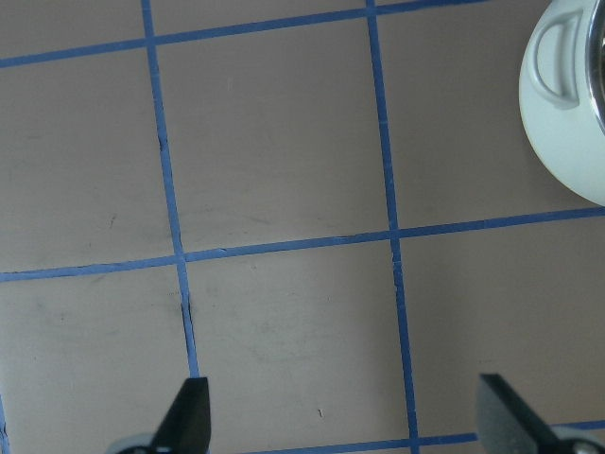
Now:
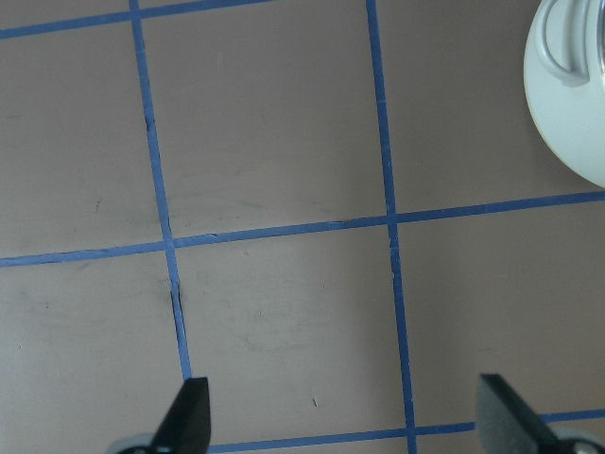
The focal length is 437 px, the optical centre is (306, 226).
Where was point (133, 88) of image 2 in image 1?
[148, 110]
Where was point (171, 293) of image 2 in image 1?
[181, 306]
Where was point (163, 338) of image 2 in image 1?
[173, 349]
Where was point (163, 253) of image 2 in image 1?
[174, 266]
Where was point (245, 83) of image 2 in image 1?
[253, 105]
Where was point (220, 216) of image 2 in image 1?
[229, 231]
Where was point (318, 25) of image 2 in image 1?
[322, 50]
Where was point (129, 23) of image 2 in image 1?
[144, 49]
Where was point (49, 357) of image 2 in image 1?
[63, 368]
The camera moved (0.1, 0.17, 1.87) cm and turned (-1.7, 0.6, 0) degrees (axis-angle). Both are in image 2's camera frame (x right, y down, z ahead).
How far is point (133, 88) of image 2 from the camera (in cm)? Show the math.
Same point in image 1: (148, 110)
Lens distortion: small
Corrected for the turn = (148, 110) rotated by (1.7, -0.6, 0) degrees = (141, 96)
Disparity in x = 141 − 133 = 8 px, too small to triangulate
Estimated depth ≈ 45.4 cm
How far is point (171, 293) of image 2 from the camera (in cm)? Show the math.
Same point in image 1: (181, 306)
Lens distortion: small
Corrected for the turn = (181, 306) rotated by (1.7, -0.6, 0) degrees = (177, 293)
Disparity in x = 177 − 171 = 6 px, too small to triangulate
Estimated depth ≈ 47.7 cm
